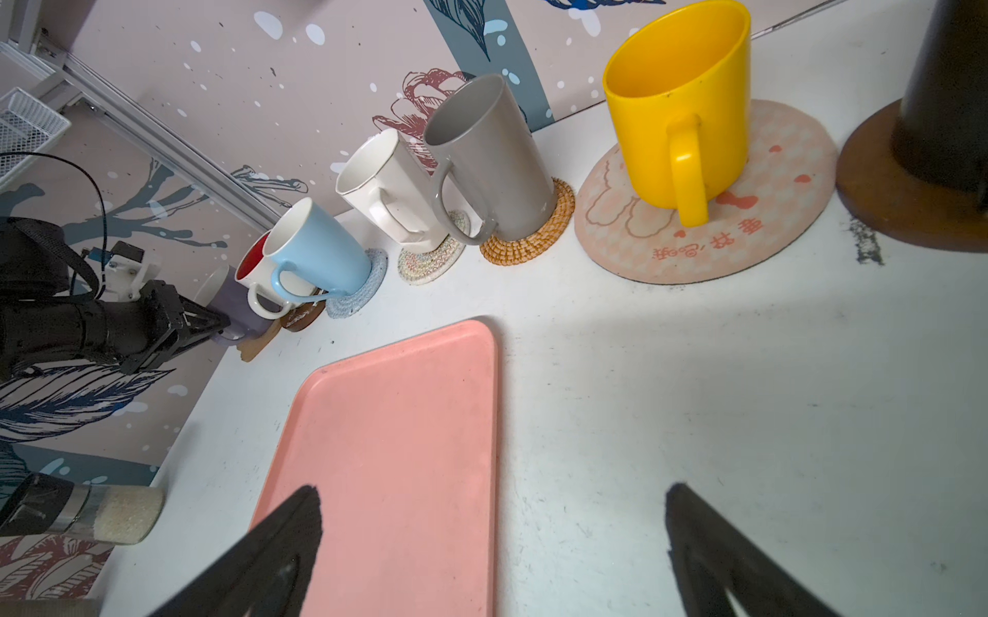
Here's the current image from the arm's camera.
**What left/right and up/down correction puts the dark brown coaster seen at <869, 181> dead ahead of the jaws?**
222 millimetres right, 56 millimetres up.

**Could you tell me how far to the left or right the tray seen at <389, 435> is from the fingers?**
90 millimetres left.

**Do we move right or left to line up with the blue cup seen at <310, 245>?**
Left.

**Give the along-axis distance from the fingertip plane to the dark brown coaster seen at <869, 181>.**
146 millimetres.

**Robot, how far forward along the gripper's axis is the blue cup seen at <310, 245> from your fingertips?**
318 millimetres.

